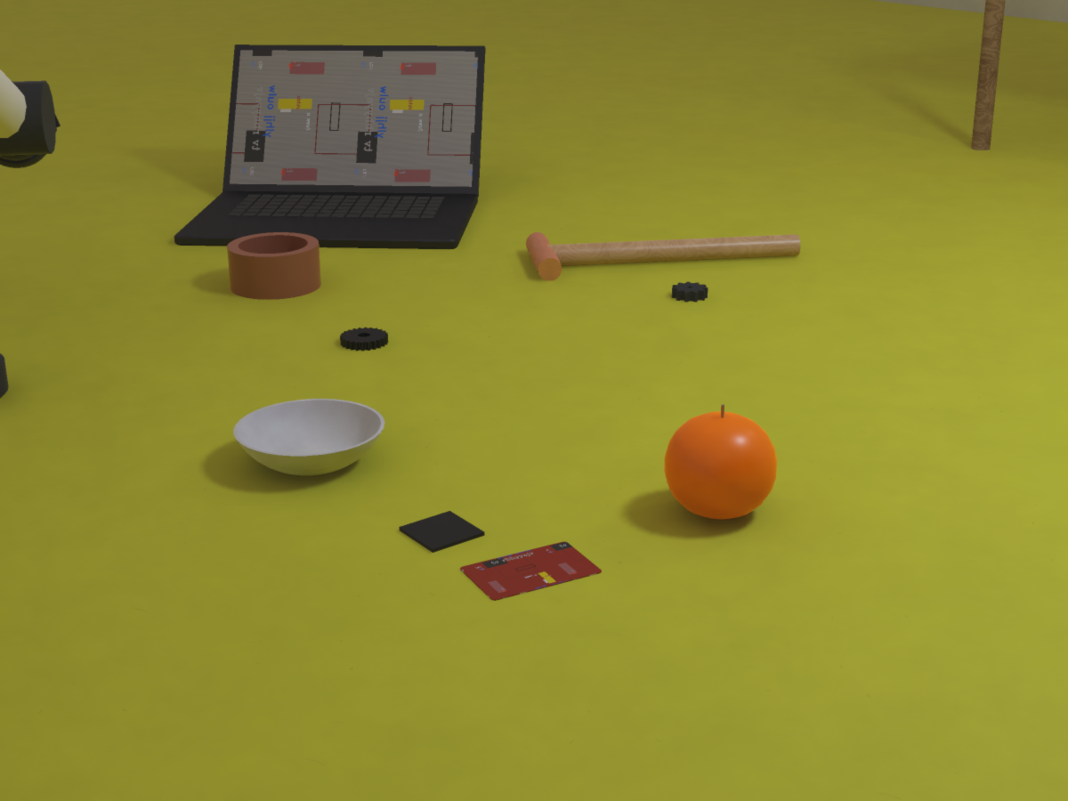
Input: Does the camera see the gear @ (689, 292) at a greater distance than the card @ (529, 570)?
Output: Yes
Input: Could you check which is nearer to the camera, the hammer @ (654, 251) or the spot at (327, 175)? Answer in a sentence.
Output: When the hammer @ (654, 251) and the spot at (327, 175) are compared by distance to the camera, the closer is the hammer @ (654, 251).
Input: From where the camera sits, does the spot at (1040, 207) lie nearer than the spot at (227, 507)?
Output: No
